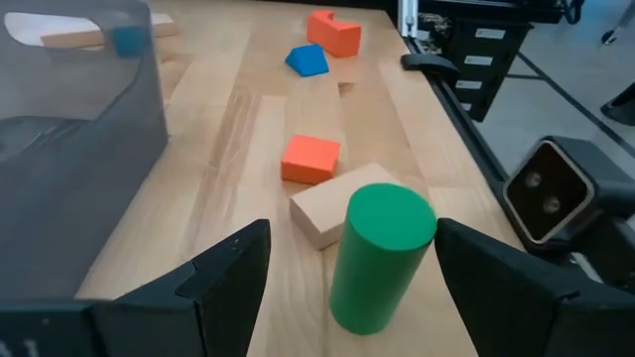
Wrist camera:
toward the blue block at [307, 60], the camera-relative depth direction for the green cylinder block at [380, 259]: farther
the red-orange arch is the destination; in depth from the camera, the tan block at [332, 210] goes farther
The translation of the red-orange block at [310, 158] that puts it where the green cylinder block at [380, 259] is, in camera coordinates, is 2 centimetres right, 4 centimetres down and 9 centimetres back.
